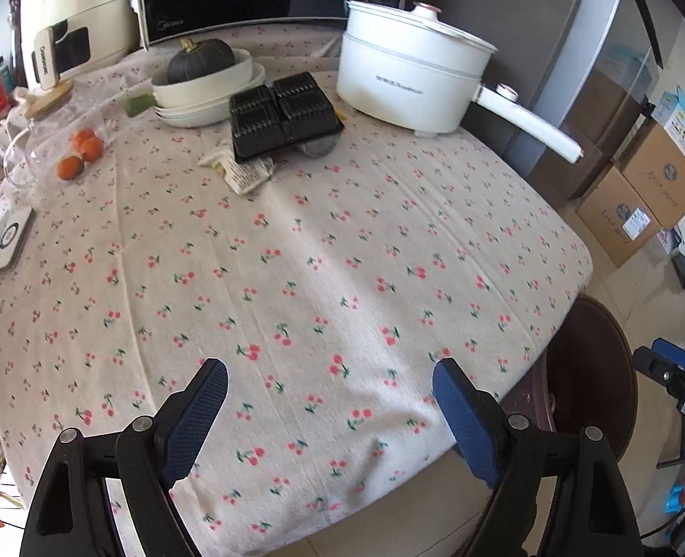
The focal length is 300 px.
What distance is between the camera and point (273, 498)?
0.146m

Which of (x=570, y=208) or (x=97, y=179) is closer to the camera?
(x=97, y=179)

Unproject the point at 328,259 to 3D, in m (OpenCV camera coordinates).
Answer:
(-0.012, -0.016, 0.246)

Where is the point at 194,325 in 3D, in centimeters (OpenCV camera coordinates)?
(-11.5, 3.7, 20.4)

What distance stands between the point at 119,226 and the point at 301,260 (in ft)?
0.655

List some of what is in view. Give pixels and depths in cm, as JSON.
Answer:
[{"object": "crumpled wrapper", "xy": [241, 171], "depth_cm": 27.4}, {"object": "black plastic tray", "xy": [284, 116], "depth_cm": 25.4}]

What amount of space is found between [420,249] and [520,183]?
280 millimetres

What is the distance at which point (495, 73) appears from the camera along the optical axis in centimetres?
44.8

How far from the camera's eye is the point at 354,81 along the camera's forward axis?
14.24 inches

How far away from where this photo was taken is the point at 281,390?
0.191 metres

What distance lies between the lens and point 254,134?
24.8cm

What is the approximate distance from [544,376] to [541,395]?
0.81 inches

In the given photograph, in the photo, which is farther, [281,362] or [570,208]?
[570,208]

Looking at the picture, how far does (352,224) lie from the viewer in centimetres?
27.0

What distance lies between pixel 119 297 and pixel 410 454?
0.268 metres

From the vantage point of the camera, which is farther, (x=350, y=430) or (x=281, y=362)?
(x=281, y=362)

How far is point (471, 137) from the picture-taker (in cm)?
44.4

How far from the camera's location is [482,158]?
40.6 centimetres
